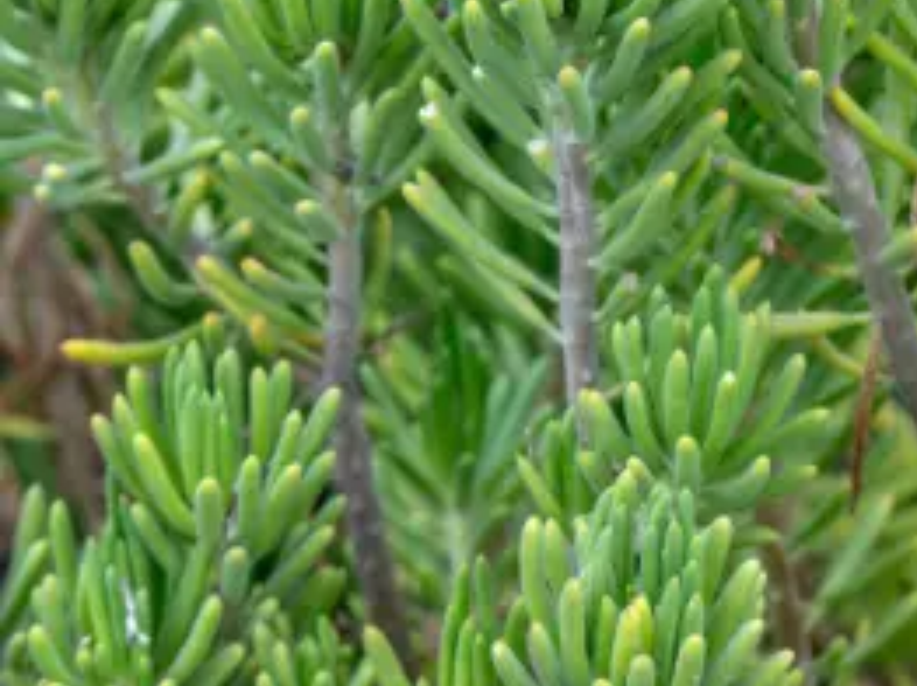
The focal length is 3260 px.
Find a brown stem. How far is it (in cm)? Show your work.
Pixel: (358, 435)
Opposite edges: (337, 204), (404, 659)
Size in the image = √((404 - 337)² + (659 - 204)²) = 460 px
True size ≈ 10.5 cm
Depth = focal length · true size / size in the image = 3260 · 10.5 / 460 = 74.4 cm
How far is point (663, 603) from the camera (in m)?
0.627
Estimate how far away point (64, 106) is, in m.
0.723
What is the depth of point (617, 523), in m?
0.637
